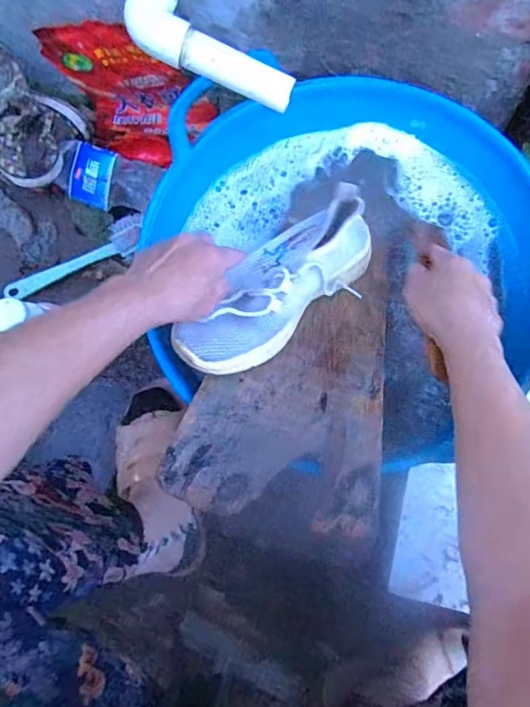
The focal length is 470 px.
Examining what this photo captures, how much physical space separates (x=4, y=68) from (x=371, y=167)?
472mm

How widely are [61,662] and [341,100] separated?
1.829 feet

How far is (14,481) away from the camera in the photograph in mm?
393

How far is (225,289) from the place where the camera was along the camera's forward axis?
0.428 metres

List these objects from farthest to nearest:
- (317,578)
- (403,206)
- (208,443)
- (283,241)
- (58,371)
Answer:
(317,578) → (403,206) → (283,241) → (208,443) → (58,371)

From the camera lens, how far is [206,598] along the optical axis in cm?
62.2

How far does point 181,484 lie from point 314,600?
373 millimetres

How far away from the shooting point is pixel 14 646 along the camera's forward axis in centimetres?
29.1

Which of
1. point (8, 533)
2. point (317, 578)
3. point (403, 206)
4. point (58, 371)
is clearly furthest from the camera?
point (317, 578)

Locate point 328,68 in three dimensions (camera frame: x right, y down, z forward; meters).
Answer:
(0.071, -0.320, 0.513)

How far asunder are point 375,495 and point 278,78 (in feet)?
1.058

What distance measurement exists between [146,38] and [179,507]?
43.7 centimetres

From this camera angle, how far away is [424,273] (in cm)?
40.6

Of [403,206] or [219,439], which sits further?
[403,206]

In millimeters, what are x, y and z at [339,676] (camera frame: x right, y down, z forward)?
(92, 400, 580)

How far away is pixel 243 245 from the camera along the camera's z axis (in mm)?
513

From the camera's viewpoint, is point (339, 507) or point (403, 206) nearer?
point (339, 507)

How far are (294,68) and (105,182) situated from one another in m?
0.272

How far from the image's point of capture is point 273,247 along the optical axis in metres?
0.455

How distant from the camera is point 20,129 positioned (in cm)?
53.6

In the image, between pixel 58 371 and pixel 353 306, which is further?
pixel 353 306

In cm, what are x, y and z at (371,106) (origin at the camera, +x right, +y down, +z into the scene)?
(11.8, -27.3, 50.6)

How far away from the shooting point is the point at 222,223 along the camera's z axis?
1.714ft
